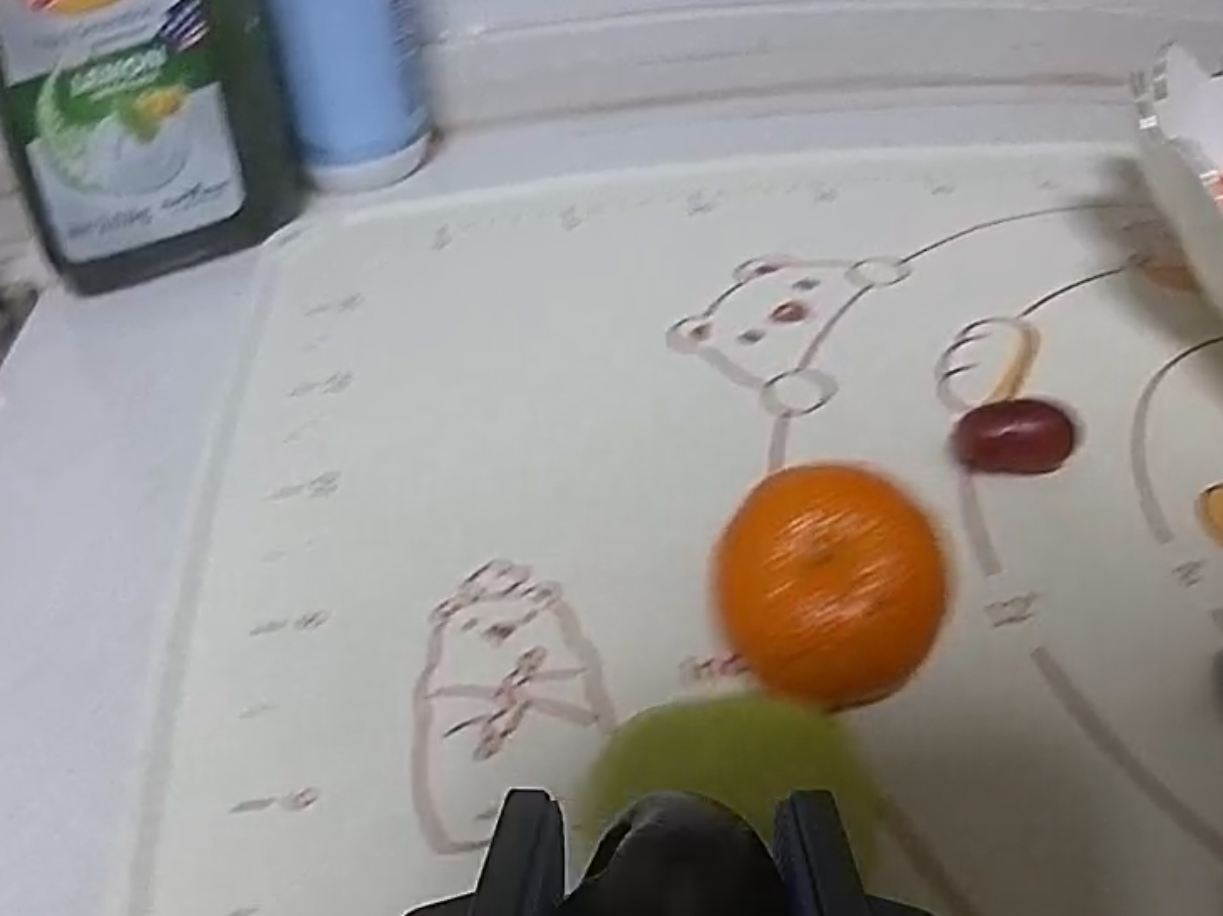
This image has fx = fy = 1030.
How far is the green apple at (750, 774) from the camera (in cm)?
16.0
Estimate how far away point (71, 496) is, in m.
0.275
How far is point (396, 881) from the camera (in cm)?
18.4
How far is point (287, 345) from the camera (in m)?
0.323
